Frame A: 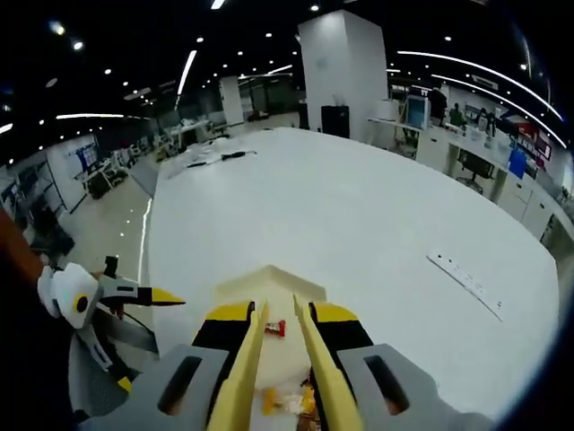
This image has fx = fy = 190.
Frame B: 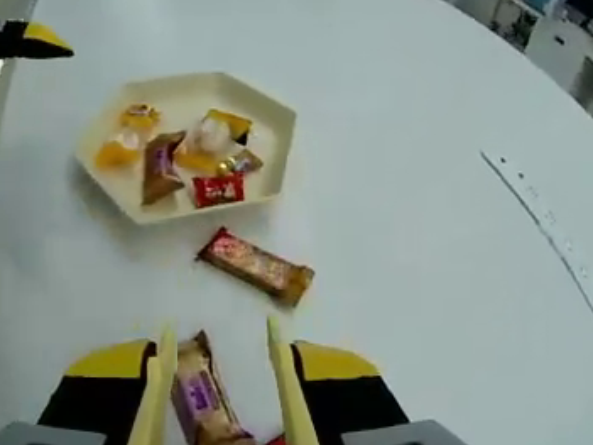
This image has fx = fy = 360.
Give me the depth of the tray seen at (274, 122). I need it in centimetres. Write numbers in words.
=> thirty-six centimetres
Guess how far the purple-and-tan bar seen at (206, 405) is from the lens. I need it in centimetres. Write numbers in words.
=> nineteen centimetres
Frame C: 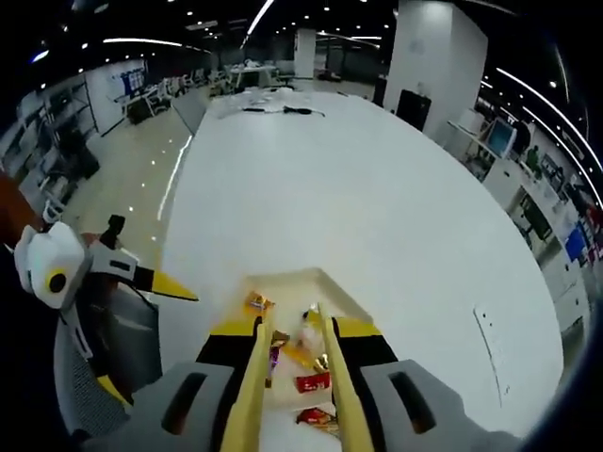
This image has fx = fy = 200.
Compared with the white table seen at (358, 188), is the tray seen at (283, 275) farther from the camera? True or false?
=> false
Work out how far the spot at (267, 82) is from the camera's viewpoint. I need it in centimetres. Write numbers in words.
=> three hundred ninety-eight centimetres
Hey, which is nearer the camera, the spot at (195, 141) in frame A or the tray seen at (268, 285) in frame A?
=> the tray seen at (268, 285) in frame A
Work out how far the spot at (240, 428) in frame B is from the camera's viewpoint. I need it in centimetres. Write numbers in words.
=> nineteen centimetres
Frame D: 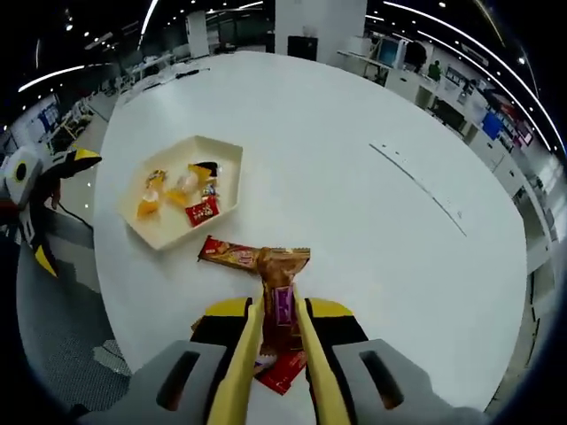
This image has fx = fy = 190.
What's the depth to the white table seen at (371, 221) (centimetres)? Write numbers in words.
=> twenty-five centimetres
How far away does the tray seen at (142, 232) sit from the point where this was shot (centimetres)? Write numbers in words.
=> twenty-one centimetres
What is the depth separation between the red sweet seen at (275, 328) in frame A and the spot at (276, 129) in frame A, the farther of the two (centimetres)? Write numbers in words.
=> one hundred thirty-four centimetres
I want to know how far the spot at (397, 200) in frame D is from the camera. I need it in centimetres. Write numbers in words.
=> twenty-seven centimetres
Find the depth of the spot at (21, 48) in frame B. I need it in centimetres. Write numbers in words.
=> twenty centimetres
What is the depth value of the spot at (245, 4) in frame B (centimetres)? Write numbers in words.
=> sixty-two centimetres
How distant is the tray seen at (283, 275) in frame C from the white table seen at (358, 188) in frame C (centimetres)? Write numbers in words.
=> thirty-one centimetres
